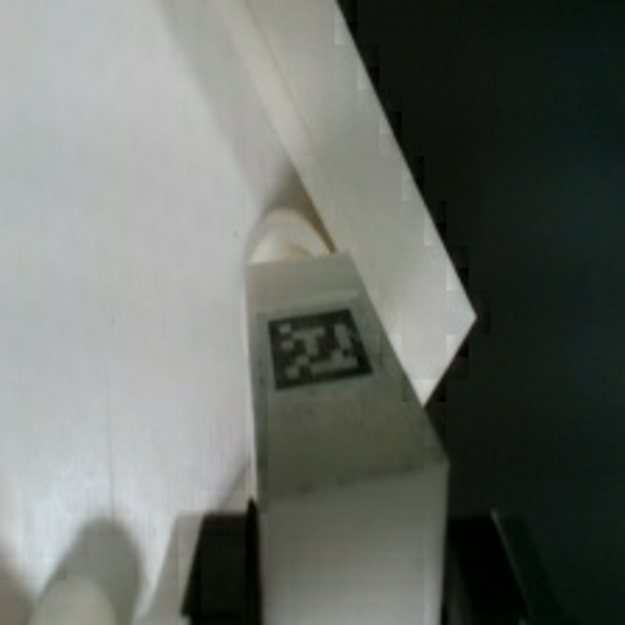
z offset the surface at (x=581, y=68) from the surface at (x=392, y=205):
3.2 cm
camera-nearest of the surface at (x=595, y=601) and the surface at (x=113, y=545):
the surface at (x=113, y=545)
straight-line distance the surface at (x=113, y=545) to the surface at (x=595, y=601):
21.3 cm
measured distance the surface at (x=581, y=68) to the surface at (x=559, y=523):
11.0 cm
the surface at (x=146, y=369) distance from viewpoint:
16.1 cm
